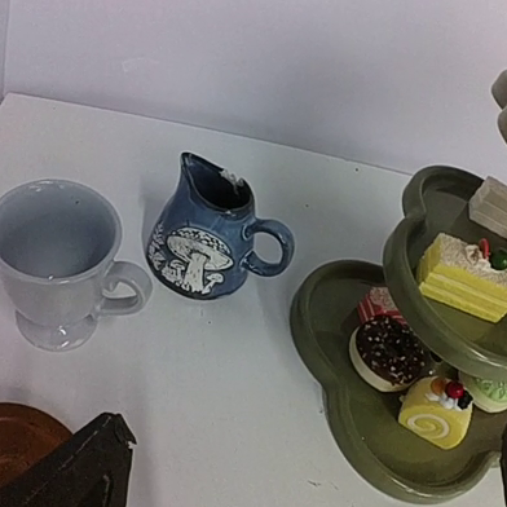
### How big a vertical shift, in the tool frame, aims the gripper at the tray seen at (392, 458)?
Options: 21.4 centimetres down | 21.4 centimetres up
21.4 centimetres down

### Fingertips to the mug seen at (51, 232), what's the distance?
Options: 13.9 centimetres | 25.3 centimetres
25.3 centimetres

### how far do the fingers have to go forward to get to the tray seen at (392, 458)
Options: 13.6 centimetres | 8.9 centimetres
13.6 centimetres

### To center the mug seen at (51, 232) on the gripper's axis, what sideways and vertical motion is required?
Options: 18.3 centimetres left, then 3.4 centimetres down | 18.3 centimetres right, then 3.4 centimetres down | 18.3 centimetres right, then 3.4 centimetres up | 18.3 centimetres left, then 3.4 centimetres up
18.3 centimetres left, then 3.4 centimetres down

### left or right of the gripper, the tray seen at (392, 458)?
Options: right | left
right

